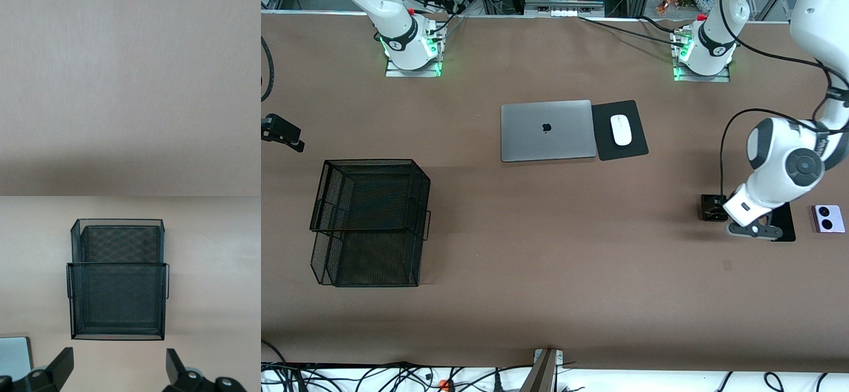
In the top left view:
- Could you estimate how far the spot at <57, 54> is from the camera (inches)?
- 9.1 inches.
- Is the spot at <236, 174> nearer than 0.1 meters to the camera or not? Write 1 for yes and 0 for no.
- 0
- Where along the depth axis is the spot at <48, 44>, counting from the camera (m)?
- 0.231 meters.
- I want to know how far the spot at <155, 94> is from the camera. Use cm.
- 24.0 centimeters.
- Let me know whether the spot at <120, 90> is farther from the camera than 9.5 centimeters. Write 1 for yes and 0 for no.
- 1
